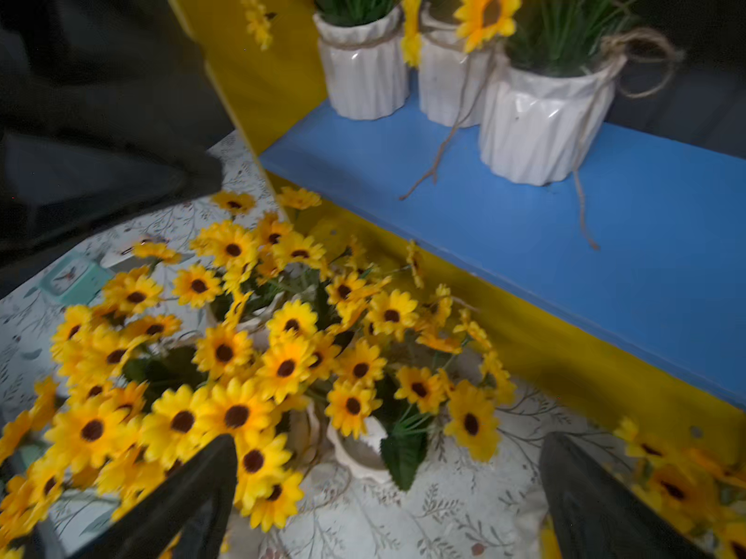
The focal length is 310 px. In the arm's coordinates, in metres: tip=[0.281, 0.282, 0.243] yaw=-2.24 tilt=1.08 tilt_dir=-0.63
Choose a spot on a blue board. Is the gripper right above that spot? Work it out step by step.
Blue board: at (716, 286)
Going straight down, the gripper lands at: (414, 487)
Gap right in the picture ≈ 0.211 m
Gap up in the picture ≈ 0.106 m
Picture right, in the arm's axes = (cos(yaw), sin(yaw)) = (cos(-2.24), sin(-2.24)) = (-0.620, -0.784)
Picture up, in the arm's axes = (-sin(yaw), cos(yaw)) = (0.784, -0.620)
Move = gap right × picture right + gap up × picture up = 0.211 × (-0.620, -0.784) + 0.106 × (0.784, -0.620) = (-0.048, -0.231) m
Target = tip + move = (0.281, 0.282) + (-0.048, -0.231) = (0.233, 0.051) m
Length of the move = √((-0.048)² + (-0.231)²) = 0.236 m
Lined up (within 0.02 m)? 0.236 ≥ 0.02, so no
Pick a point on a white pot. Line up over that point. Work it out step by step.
White pot: at (368, 90)
Going straight down, the gripper lands at: (414, 487)
Gap right in the picture ≈ -0.035 m
Gap up in the picture ≈ 0.317 m
Picture right, in the arm's axes = (cos(yaw), sin(yaw)) = (cos(-2.24), sin(-2.24)) = (-0.620, -0.784)
Picture up, in the arm's axes = (-sin(yaw), cos(yaw)) = (0.784, -0.620)
Move = gap right × picture right + gap up × picture up = -0.035 × (-0.620, -0.784) + 0.317 × (0.784, -0.620) = (0.270, -0.169) m
Target = tip + move = (0.281, 0.282) + (0.270, -0.169) = (0.551, 0.113) m
Length of the move = √(0.270² + (-0.169)²) = 0.319 m
Lined up already (within 0.02 m)? 0.319 ≥ 0.02, so no
